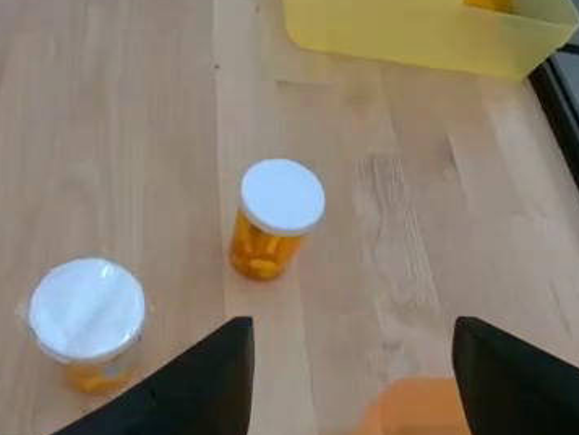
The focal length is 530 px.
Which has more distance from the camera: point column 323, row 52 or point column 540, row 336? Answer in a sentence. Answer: My answer is point column 323, row 52.
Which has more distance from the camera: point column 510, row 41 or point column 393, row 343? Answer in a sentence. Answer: My answer is point column 510, row 41.
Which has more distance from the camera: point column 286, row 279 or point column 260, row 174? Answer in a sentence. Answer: My answer is point column 286, row 279.
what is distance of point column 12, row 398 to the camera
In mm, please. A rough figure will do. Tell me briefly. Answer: Roughly 249 mm from the viewpoint.
